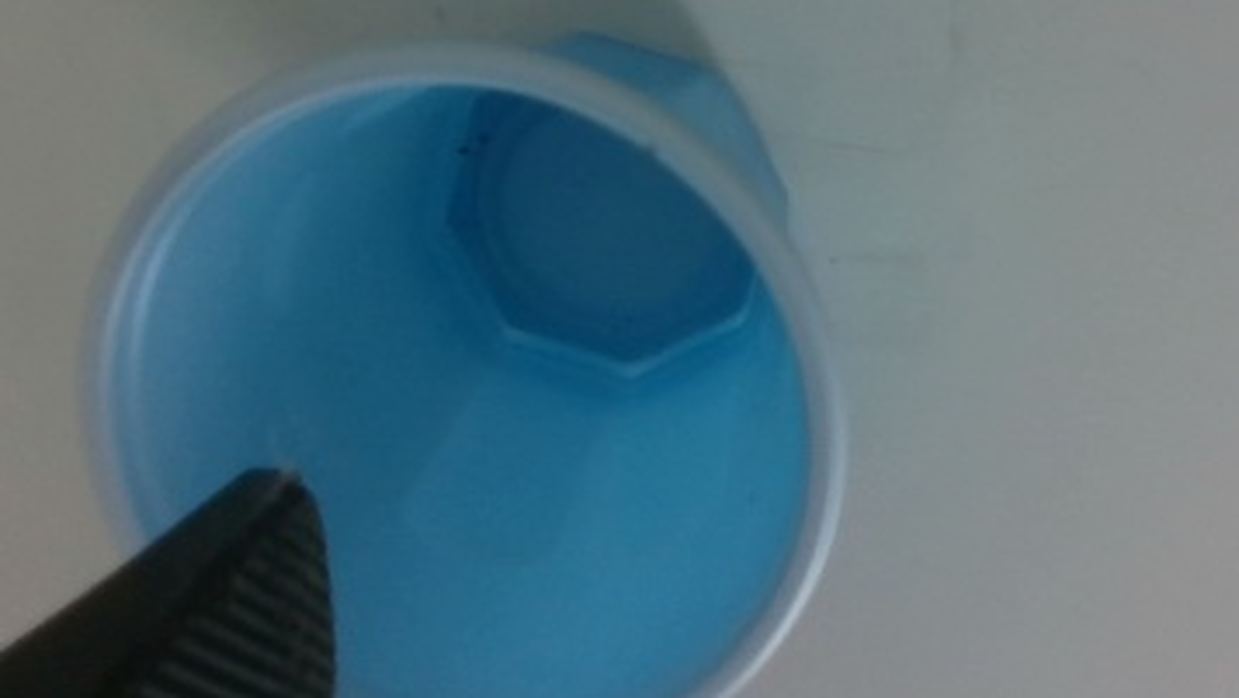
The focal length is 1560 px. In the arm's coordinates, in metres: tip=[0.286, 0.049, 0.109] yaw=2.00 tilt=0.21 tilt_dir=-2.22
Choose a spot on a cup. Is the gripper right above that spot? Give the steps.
Cup: at (470, 411)
Spot straight below the gripper: (832, 292)
Offset right in the image ≈ -0.046 m
Offset up in the image ≈ -0.011 m
Image right, in the arm's axes = (cos(yaw), sin(yaw)) = (cos(2.00), sin(2.00)) = (-0.416, 0.909)
Image up, in the arm's axes = (-sin(yaw), cos(yaw)) = (-0.909, -0.416)
Move = offset right × image right + offset up × image up = -0.046 × (-0.416, 0.909) + (-0.011) × (-0.909, -0.416) = (0.029, -0.037) m
Goal = tip + move = (0.286, 0.049) + (0.029, -0.037) = (0.315, 0.012) m
Distance to move = √(0.029² + (-0.037)²) = 0.047 m
Lined up (within 0.02 m)? 0.047 ≥ 0.02, so no
